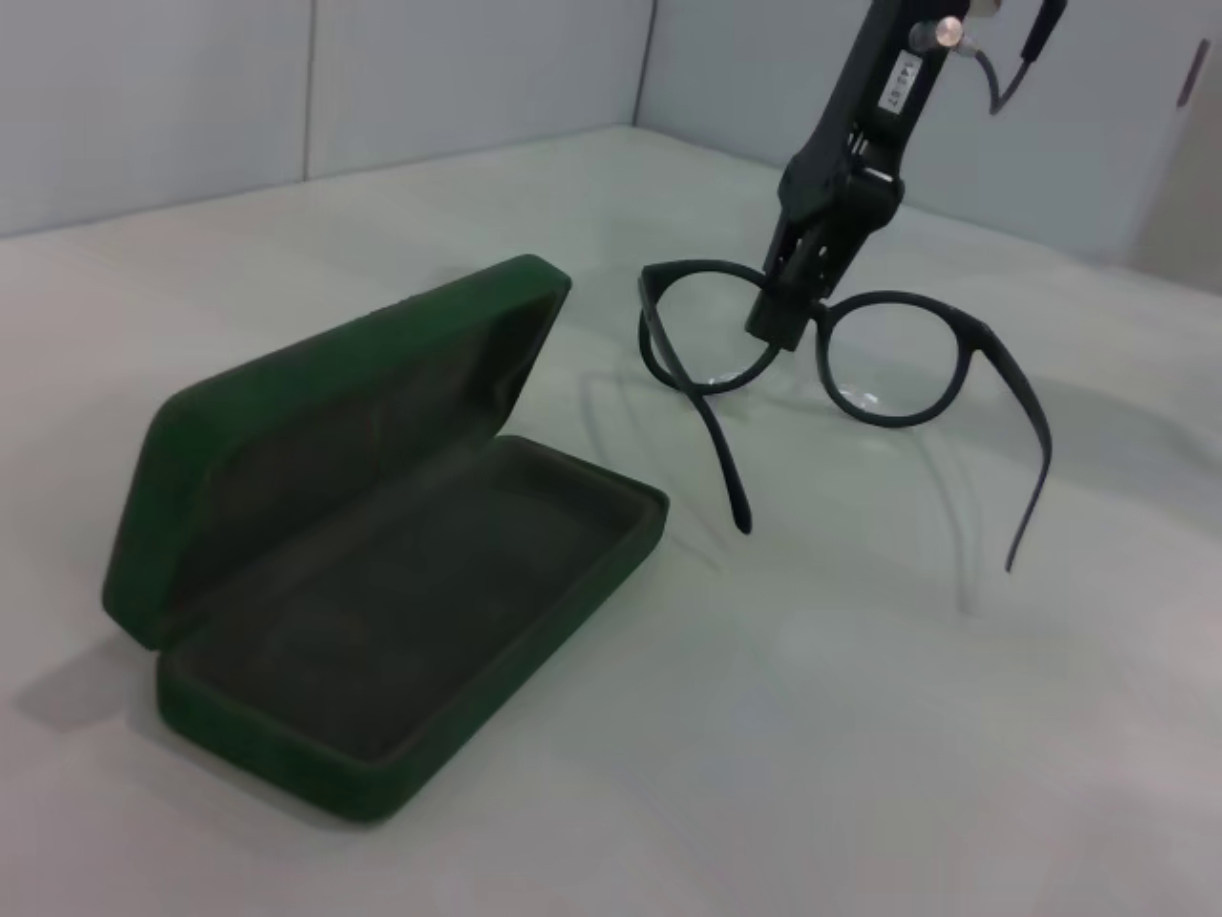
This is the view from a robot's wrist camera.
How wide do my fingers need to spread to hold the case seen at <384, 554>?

10 centimetres.

